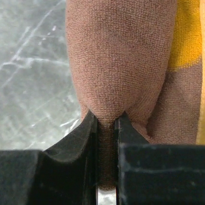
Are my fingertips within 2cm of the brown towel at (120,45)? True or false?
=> false
